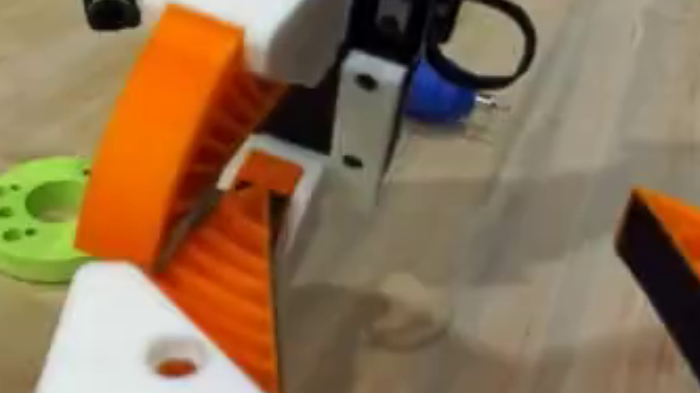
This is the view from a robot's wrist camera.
The distance separating the white holder seen at (143, 387) and point (375, 320) is roughly 11 in.
In this photo, of the white holder seen at (143, 387) and the lime-green disc seen at (38, 215), the one closer to the camera is the white holder.
A string stretched from the lime-green disc seen at (38, 215) to point (467, 377) would measure 9 in.
Point (392, 51) and point (80, 45) sit about 17 in from each other.
In this image, the depth of point (375, 320) is roughly 15 in.
The range from the camera to point (646, 99) is 25 in.
Point (442, 373) and point (646, 99) are 14 in apart.
